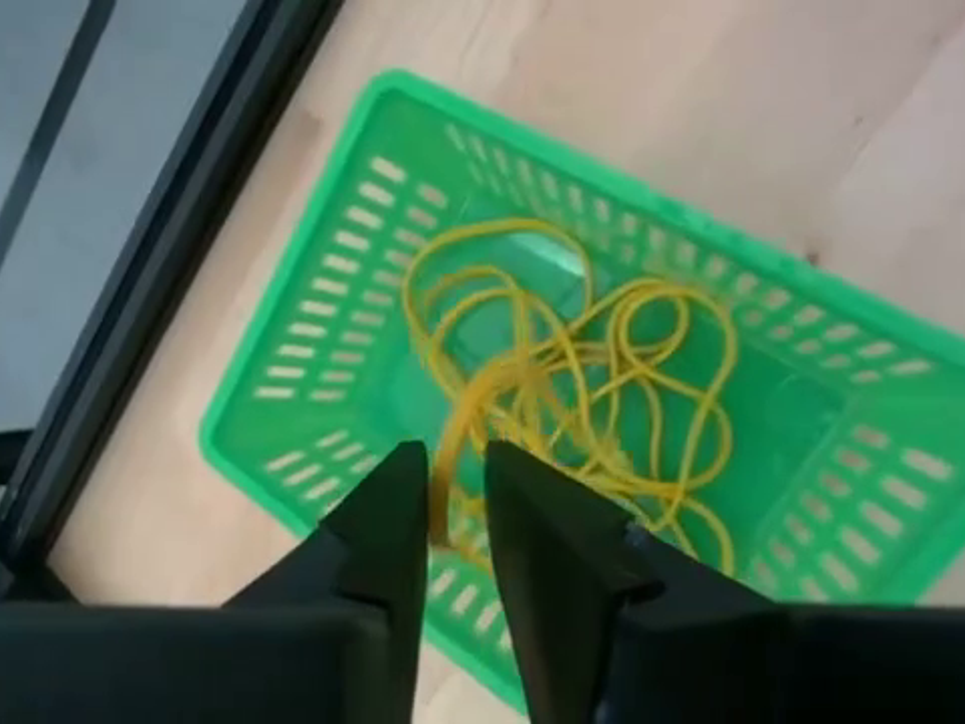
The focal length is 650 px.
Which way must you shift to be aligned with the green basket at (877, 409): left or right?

Right.

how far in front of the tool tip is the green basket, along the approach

4.4 cm.

